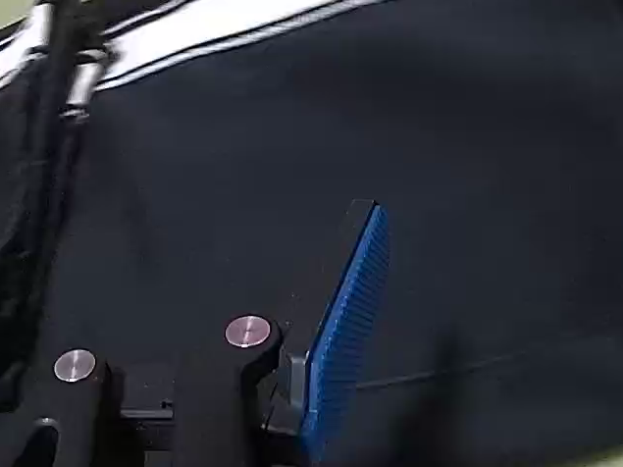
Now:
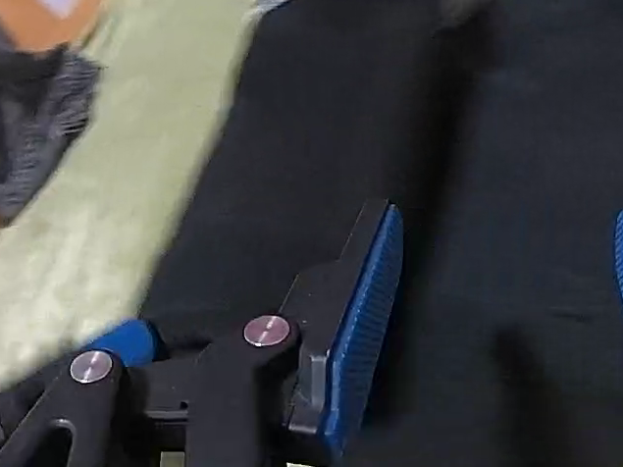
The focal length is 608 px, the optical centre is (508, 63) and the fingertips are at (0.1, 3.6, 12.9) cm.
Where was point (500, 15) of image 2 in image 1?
[175, 80]
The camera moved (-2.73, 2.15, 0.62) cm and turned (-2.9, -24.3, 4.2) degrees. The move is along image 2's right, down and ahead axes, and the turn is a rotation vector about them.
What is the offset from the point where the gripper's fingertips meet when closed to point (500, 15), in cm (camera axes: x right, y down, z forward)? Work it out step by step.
Same point in image 1: (175, 80)
Lens distortion: too large to triangulate
Depth by eye ≈ 27.3 cm
Right of the camera = (x − centre x) × depth ÷ focal length = (500 − 508) × 27.3 ÷ 608 = -0.4 cm
Down from the camera = (y − centre y) × depth ÷ focal length = (15 − 63) × 27.3 ÷ 608 = -2.2 cm
From the fingertips = (right, down, depth) − fingertips = (-0.4, -2.2, 27.3) − (0.1, 3.6, 12.9) = (-0.5, -5.8, 14.4) cm
If I closed now, would that point be between the fingertips? no
